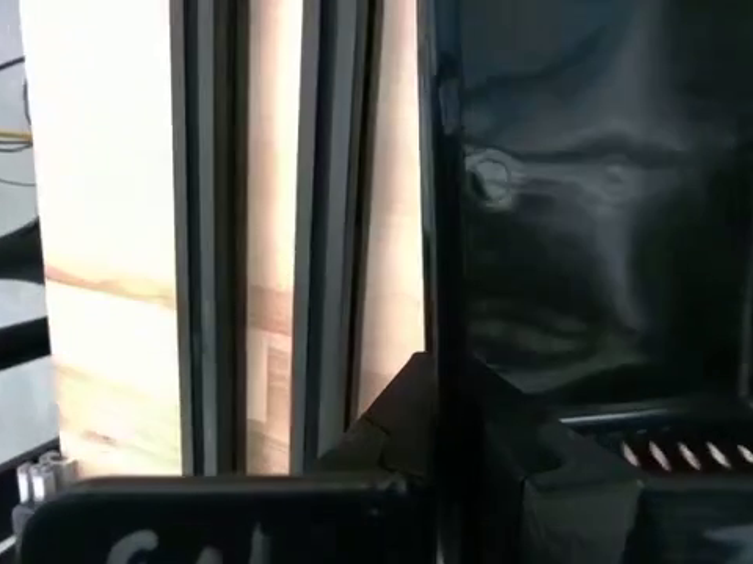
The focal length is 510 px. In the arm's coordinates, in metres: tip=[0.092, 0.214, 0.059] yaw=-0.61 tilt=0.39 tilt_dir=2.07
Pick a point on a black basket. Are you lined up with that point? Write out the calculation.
Black basket: pixel (687, 318)
Going straight down, the gripper lands at: (488, 314)
Offset right in the image ~ 0.062 m
Offset up in the image ~ -0.001 m
Image right, in the arm's axes = (cos(yaw), sin(yaw)) = (cos(-0.61), sin(-0.61)) = (0.820, -0.573)
Image up, in the arm's axes = (-sin(yaw), cos(yaw)) = (0.573, 0.820)
Move = offset right * image right + offset up * image up = 0.062 * (0.820, -0.573) + (-0.001) * (0.573, 0.820) = (0.050, -0.036) m
Goal = tip + move = (0.092, 0.214) + (0.050, -0.036) = (0.142, 0.178) m
Length of the move = sqrt(0.050**2 + (-0.036)**2) = 0.062 m
Lined up (within 0.02 m)? 0.062 >= 0.02, so no
